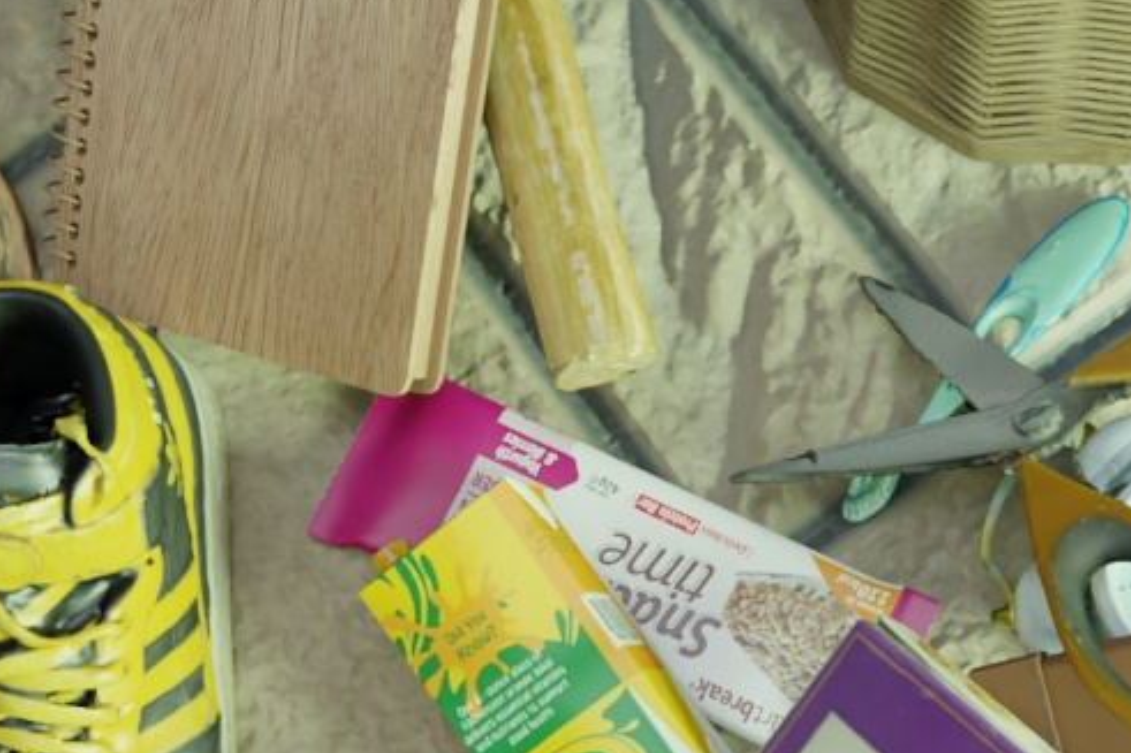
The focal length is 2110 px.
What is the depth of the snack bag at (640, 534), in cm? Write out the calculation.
Edges: (396, 399), (926, 634)
Actual size parallel to the image plane ≈ 18.5 cm
Apparent size = √((926 − 396)² + (634 − 399)²) = 580 px
Distance from the camera = focal length × actual size ÷ apparent size = 2110 × 18.5 ÷ 580 = 67.3 cm
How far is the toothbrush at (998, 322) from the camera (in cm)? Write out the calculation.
Edges: (1130, 201), (840, 507)
Actual size parallel to the image plane ≈ 13.3 cm
Apparent size = √((1130 − 840)² + (507 − 201)²) = 422 px
Distance from the camera = focal length × actual size ÷ apparent size = 2110 × 13.3 ÷ 422 = 66.5 cm
